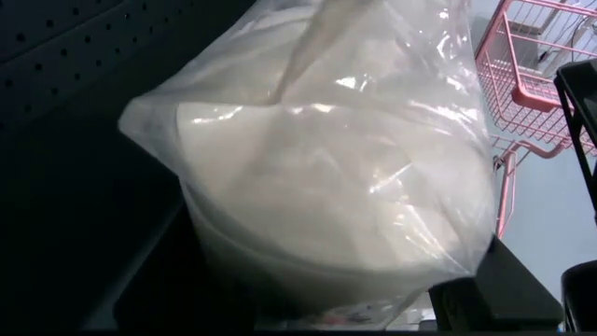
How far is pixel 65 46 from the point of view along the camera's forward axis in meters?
0.26

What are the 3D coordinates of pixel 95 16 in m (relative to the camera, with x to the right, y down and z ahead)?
(-0.181, -0.142, 0.275)

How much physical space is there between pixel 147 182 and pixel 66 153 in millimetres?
71

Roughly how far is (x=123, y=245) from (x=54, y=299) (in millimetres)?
44

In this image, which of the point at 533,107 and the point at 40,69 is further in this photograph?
the point at 533,107

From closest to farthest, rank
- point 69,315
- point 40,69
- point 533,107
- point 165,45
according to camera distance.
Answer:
point 69,315, point 40,69, point 165,45, point 533,107

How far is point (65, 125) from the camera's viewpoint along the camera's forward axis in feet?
0.84

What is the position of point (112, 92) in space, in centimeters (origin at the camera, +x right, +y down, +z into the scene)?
(-17.4, -7.7, 28.8)

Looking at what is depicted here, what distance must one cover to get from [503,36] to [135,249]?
951 mm

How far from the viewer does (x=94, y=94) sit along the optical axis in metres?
0.28

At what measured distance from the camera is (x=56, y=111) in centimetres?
26.3

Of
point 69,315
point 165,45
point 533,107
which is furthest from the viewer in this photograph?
point 533,107

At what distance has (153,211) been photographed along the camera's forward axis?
0.22 metres

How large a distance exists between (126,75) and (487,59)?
2.921ft

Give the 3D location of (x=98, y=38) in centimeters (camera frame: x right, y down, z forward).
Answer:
(-18.4, -12.5, 28.2)

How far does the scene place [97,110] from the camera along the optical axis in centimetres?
27.3

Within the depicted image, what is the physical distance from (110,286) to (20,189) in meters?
0.10

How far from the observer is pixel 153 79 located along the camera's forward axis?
312 mm

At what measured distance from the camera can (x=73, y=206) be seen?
0.705ft

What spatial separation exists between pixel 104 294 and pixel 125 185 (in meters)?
0.08

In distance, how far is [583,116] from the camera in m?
0.40

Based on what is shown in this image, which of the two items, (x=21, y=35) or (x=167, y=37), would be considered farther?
(x=167, y=37)
